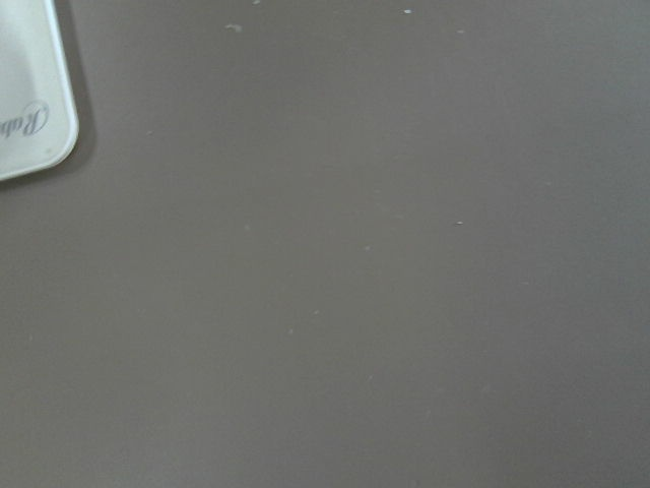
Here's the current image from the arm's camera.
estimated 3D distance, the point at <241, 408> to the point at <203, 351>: 0.056 m
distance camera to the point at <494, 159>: 0.388 m
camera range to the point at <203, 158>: 0.399 m
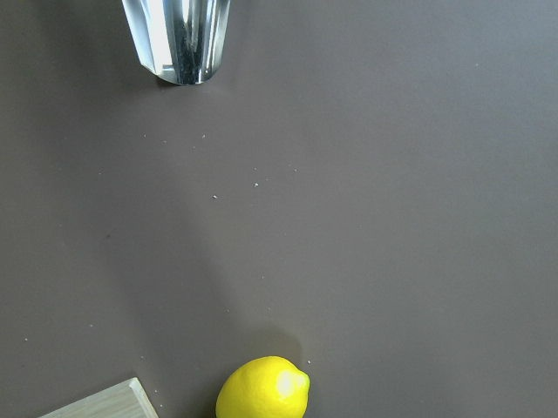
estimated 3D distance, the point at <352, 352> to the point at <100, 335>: 0.244 m
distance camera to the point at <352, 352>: 0.391 m
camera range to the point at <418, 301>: 0.384 m
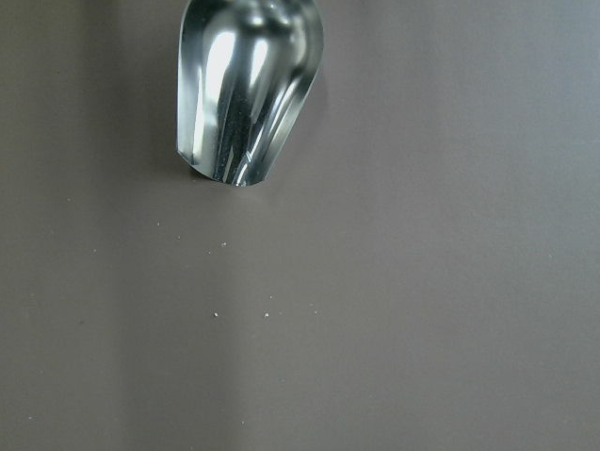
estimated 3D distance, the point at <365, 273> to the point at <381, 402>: 0.102 m
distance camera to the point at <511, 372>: 0.336 m
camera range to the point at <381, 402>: 0.340 m
